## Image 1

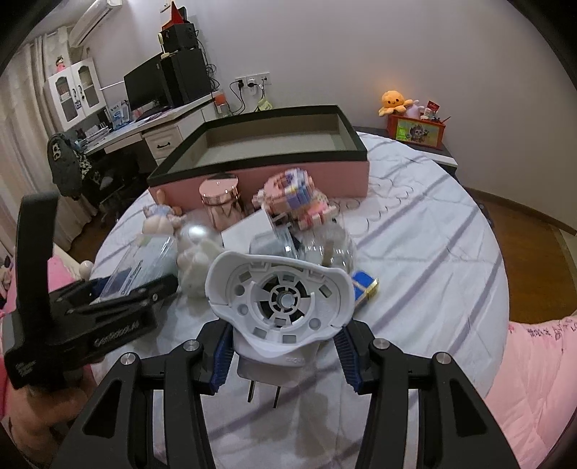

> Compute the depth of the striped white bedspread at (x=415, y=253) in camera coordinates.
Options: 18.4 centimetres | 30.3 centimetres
18.4 centimetres
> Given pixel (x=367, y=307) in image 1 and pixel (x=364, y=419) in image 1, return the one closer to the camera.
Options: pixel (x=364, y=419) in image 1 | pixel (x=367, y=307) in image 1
pixel (x=364, y=419) in image 1
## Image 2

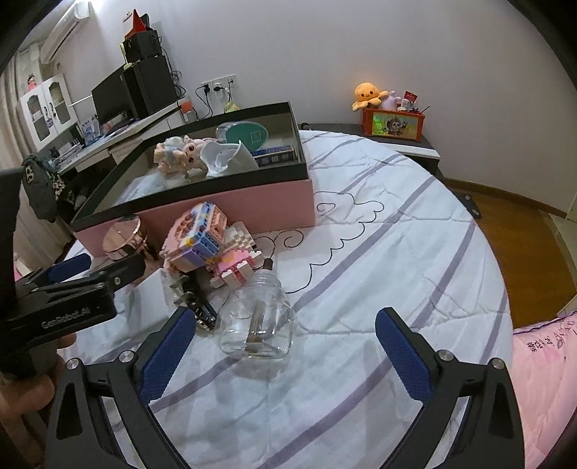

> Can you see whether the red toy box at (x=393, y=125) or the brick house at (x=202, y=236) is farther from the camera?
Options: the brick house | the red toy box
the red toy box
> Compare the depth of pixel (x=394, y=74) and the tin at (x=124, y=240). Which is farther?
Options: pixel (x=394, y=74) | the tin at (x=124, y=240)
pixel (x=394, y=74)
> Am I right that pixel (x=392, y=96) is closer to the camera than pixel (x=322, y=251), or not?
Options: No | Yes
No
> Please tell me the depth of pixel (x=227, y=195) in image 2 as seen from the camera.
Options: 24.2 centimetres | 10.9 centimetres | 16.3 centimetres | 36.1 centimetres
16.3 centimetres
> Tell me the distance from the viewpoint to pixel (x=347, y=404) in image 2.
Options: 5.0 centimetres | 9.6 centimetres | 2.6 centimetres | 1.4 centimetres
9.6 centimetres
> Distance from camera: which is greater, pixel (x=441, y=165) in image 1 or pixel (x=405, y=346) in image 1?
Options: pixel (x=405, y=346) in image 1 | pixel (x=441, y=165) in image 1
pixel (x=441, y=165) in image 1
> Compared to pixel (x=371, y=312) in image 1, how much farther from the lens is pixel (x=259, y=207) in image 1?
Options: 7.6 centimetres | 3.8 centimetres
7.6 centimetres
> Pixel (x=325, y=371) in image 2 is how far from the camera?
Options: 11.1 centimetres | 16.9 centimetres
11.1 centimetres
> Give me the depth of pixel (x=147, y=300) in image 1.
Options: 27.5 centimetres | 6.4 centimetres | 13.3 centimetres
13.3 centimetres
